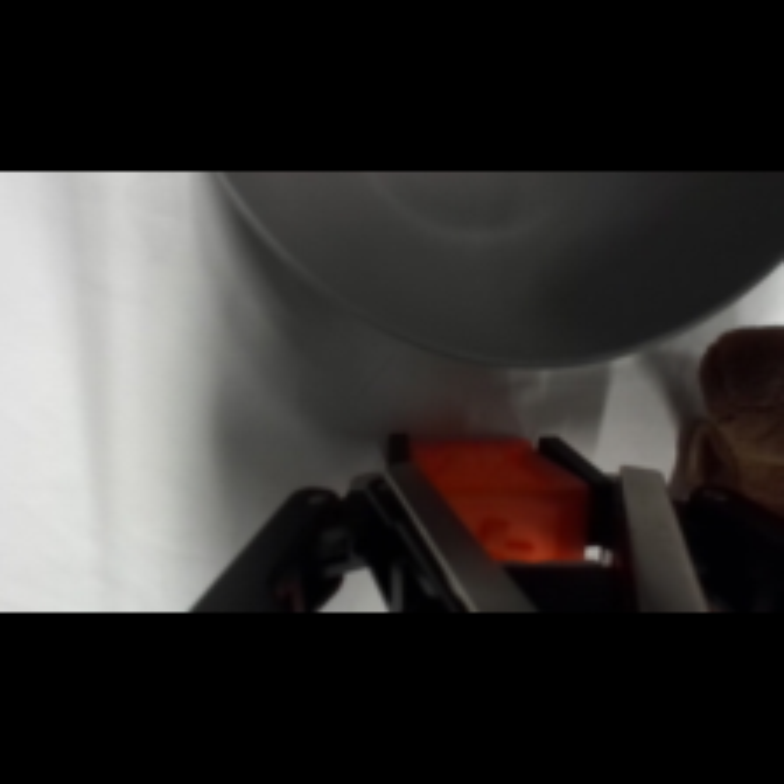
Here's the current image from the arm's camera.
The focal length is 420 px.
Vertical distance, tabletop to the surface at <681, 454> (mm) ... 0
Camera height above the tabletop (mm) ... 160
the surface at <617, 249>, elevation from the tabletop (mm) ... 24
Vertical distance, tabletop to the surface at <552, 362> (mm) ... 63
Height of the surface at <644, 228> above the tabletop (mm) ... 25
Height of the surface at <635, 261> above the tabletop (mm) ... 32
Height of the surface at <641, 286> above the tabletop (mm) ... 43
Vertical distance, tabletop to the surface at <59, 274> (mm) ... 0
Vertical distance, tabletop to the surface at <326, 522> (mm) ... 64
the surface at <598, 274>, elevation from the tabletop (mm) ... 29
